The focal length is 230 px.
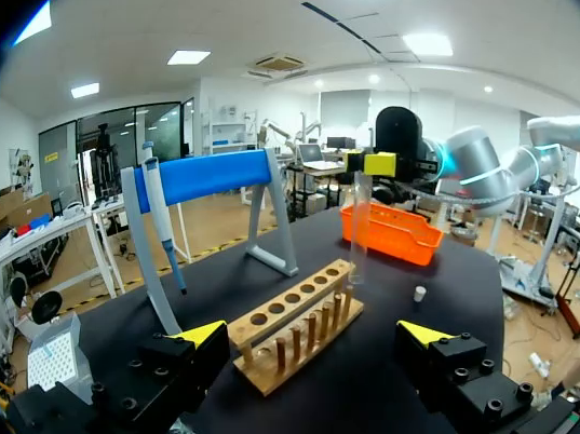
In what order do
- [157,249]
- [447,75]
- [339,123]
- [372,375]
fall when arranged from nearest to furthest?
1. [372,375]
2. [157,249]
3. [447,75]
4. [339,123]

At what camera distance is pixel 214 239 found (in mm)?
2512

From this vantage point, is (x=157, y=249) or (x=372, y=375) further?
(x=157, y=249)

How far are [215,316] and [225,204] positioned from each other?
3.54 meters

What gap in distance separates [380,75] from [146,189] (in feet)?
15.63

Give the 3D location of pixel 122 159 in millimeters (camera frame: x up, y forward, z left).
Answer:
(1494, 4315, 4033)

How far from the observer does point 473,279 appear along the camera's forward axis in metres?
0.44

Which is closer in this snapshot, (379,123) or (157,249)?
(379,123)

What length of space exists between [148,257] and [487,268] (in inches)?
32.24

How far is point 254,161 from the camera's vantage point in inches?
17.04

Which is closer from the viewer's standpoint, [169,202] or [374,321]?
[169,202]

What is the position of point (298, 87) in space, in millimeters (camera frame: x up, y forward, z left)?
(3445, 5411, -155)

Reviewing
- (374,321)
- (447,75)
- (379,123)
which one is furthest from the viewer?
(447,75)

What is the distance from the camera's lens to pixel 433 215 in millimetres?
3204

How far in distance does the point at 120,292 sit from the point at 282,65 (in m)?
4.33

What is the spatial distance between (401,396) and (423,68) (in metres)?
4.25

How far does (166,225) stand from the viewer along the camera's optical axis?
0.29 m

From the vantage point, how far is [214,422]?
182 millimetres

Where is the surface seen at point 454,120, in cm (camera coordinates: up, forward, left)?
(220.0, 366.3, -339.9)

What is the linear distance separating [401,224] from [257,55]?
12.782ft

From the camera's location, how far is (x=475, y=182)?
33.9 centimetres

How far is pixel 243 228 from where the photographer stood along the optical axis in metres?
2.78

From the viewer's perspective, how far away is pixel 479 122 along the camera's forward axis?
3.27 metres
